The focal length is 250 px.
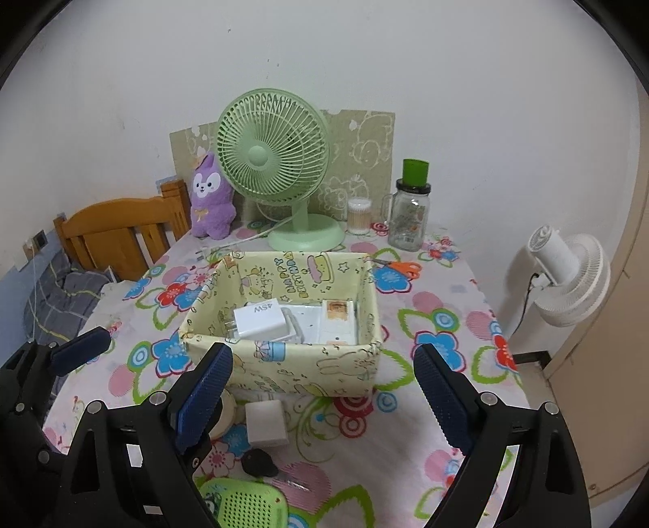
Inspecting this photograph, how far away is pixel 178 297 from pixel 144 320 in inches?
3.18

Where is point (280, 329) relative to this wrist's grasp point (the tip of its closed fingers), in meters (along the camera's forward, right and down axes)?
(0.148, -0.048, 0.021)

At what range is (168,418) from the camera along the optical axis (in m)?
0.06

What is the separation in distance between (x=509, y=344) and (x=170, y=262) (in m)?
1.32

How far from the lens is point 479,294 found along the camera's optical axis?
389mm

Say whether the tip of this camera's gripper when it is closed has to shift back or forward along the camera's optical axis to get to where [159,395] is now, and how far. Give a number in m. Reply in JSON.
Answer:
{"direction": "back", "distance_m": 0.061}

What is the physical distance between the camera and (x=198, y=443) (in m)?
0.07

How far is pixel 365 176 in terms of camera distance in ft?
1.86

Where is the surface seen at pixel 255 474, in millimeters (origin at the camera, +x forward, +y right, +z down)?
(184, -66, 193)

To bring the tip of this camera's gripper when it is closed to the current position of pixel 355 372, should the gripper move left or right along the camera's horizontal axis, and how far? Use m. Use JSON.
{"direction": "right", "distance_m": 0.030}

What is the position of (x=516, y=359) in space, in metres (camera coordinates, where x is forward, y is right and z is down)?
(0.959, 1.015, 0.423)

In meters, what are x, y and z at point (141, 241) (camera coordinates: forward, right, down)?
(0.742, -0.670, -0.138)

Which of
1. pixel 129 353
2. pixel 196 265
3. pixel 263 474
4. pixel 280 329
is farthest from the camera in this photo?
pixel 196 265

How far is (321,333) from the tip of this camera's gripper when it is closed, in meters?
0.18

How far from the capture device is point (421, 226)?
0.47 meters

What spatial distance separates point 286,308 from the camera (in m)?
0.37

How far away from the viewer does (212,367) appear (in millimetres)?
90

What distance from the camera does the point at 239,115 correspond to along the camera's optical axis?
329 mm

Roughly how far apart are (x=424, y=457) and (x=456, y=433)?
0.19 meters

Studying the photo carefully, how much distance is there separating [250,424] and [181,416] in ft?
0.60

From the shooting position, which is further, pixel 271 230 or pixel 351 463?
pixel 271 230

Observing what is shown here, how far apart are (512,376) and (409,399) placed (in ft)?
0.53

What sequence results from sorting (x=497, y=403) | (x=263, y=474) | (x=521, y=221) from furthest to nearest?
(x=521, y=221) → (x=263, y=474) → (x=497, y=403)

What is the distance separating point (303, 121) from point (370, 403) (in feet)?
1.27

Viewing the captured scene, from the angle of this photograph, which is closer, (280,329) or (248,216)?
(280,329)

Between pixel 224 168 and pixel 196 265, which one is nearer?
pixel 224 168

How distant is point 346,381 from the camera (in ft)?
0.76
